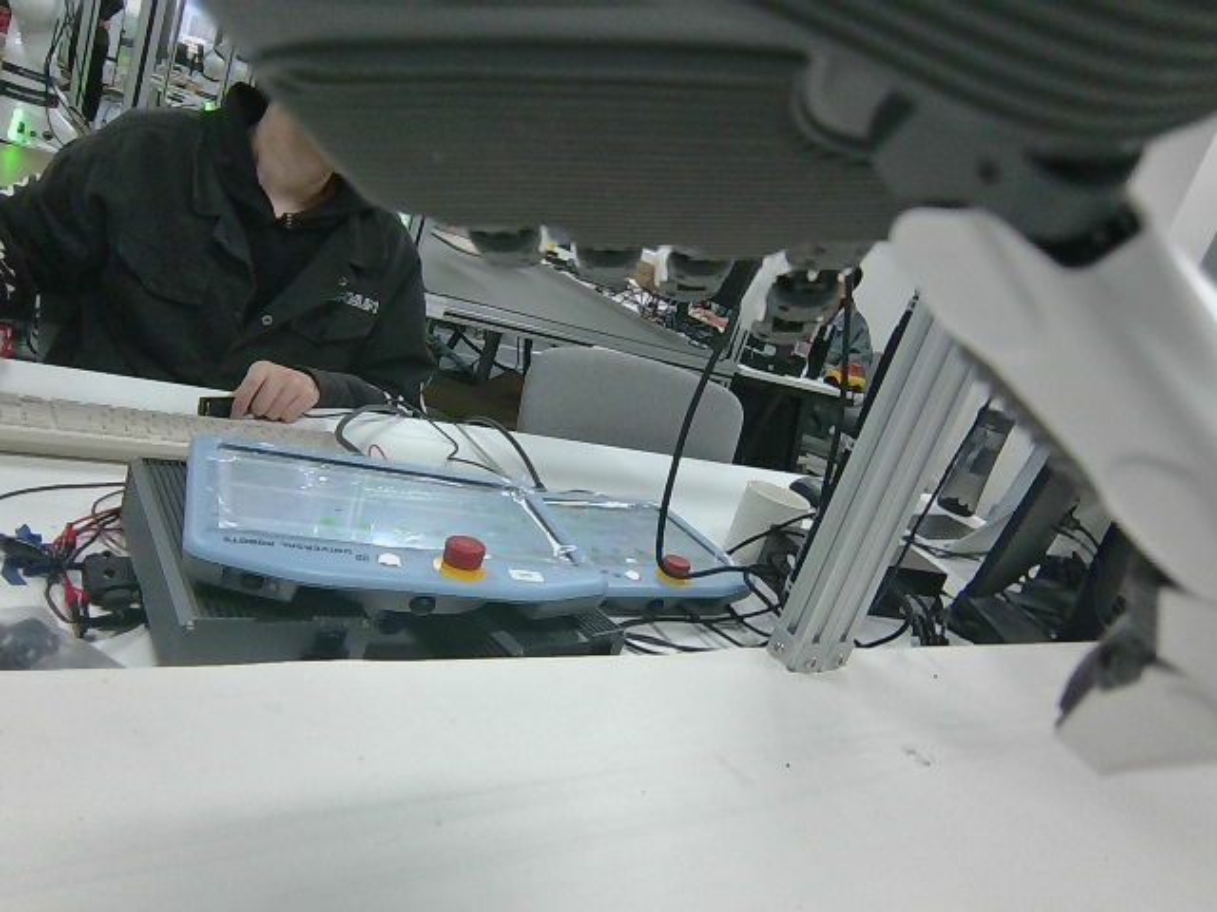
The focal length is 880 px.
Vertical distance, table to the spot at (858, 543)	11 cm.
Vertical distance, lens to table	31 cm.
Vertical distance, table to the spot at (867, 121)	32 cm.
